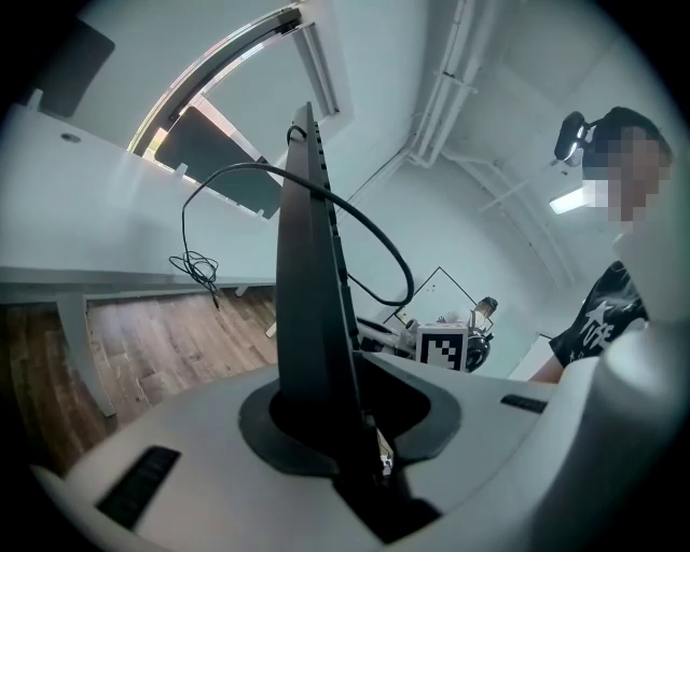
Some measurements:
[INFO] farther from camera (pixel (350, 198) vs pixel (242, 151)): pixel (350, 198)
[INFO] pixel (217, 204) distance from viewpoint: 0.4 m
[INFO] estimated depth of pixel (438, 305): 1.9 m
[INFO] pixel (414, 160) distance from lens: 1.7 m
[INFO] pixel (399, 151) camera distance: 1.5 m
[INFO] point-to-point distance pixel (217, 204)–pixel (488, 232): 2.9 m
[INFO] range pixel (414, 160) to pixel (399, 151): 0.4 m
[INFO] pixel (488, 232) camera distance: 1.8 m
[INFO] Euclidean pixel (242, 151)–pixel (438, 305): 2.3 m
